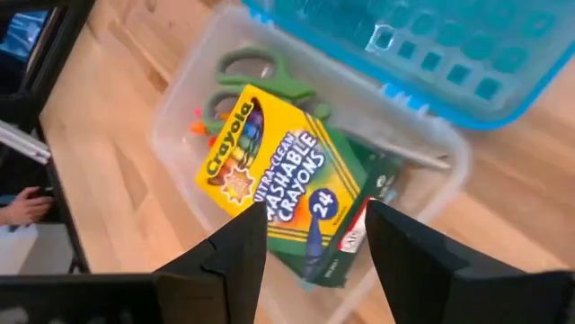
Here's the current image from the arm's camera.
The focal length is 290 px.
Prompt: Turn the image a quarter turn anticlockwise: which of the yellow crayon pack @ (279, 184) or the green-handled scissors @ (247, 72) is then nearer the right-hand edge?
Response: The yellow crayon pack

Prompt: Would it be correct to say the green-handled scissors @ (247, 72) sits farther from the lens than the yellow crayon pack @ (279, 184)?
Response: Yes

